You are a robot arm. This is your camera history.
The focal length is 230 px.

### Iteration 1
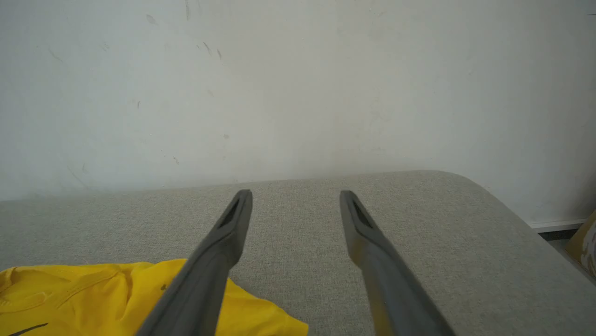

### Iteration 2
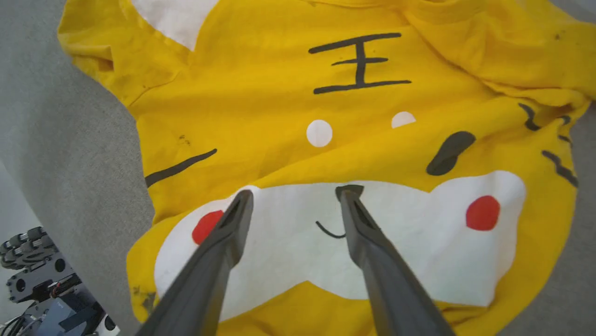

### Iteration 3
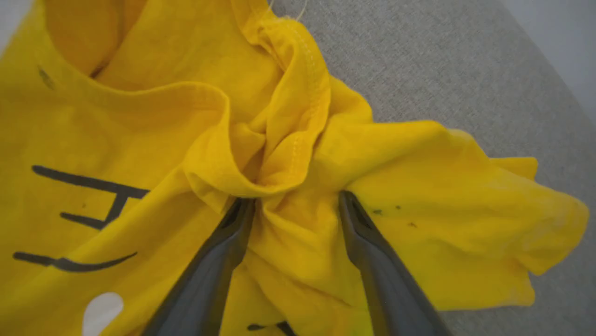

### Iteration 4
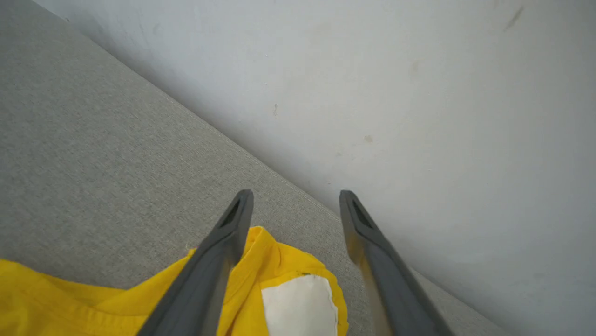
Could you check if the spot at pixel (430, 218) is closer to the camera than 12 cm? nope
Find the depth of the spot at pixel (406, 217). 31.1 cm
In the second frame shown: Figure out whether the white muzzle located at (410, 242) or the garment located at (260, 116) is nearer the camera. the white muzzle
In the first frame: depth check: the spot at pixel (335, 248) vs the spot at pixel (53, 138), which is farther the spot at pixel (53, 138)
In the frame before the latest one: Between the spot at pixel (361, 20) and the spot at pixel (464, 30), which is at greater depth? the spot at pixel (464, 30)
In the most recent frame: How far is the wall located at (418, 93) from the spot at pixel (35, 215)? 32.8 cm
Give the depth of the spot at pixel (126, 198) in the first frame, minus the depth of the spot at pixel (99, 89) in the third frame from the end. 20.9 cm
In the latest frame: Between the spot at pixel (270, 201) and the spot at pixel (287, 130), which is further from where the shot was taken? the spot at pixel (287, 130)
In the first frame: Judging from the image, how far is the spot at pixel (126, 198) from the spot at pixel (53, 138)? 26.2 cm
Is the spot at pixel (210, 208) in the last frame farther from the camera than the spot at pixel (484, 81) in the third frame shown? yep
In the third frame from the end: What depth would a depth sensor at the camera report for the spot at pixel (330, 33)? 16.4 cm
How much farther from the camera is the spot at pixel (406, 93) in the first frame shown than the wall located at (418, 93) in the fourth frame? 21.1 cm
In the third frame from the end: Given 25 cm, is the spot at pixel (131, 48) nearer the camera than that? yep
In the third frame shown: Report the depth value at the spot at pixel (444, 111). 14.4 cm
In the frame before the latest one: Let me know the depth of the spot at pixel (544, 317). 13.9 cm
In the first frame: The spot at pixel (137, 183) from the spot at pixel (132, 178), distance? 1.6 cm
